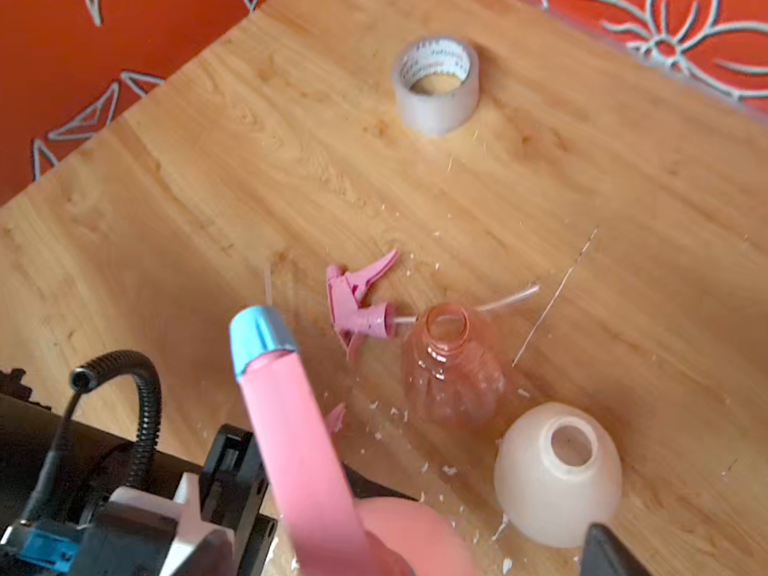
Sweeping the pink-and-blue nozzle at (308, 468) away from the cream bottle at (558, 473) means moving it which way in the image, left or right?
Answer:
left
For a viewer looking at a mirror reflection of this photo, which item sits on the right-hand side, the all-pink nozzle at (357, 305) or the cream bottle at (558, 473)?
Answer:
the all-pink nozzle
Were the all-pink nozzle at (357, 305) moved across to the gripper's other side, would it appear right of the gripper in the image?
Answer:
yes
Suppose the image is rotated 180 degrees. Which of the pink-and-blue nozzle at (308, 468) or the all-pink nozzle at (357, 305) would end up nearer the bottom edge?
Answer:
the all-pink nozzle
